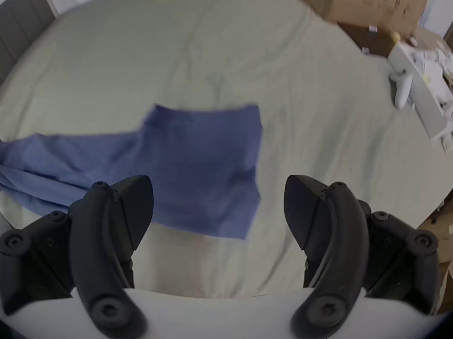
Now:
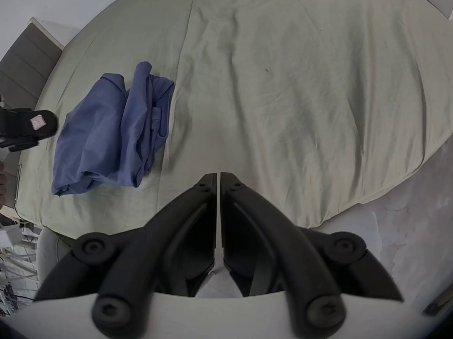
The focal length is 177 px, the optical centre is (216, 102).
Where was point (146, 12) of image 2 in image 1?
[140, 28]
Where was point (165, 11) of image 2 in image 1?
[158, 39]
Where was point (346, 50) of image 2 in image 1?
[309, 170]
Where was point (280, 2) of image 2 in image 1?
[271, 86]
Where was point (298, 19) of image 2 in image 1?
[280, 117]
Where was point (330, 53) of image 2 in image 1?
[293, 169]
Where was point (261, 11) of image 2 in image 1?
[248, 91]
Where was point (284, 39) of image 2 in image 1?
[257, 138]
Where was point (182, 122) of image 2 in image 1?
hidden
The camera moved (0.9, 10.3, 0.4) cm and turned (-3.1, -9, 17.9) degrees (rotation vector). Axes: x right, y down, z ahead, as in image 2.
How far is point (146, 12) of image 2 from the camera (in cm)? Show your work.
In image 1: (140, 28)
Lens distortion: too large to triangulate
Depth ≈ 47.1 cm
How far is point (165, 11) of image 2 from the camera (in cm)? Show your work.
In image 1: (158, 39)
Lens distortion: too large to triangulate
Depth ≈ 41.9 cm
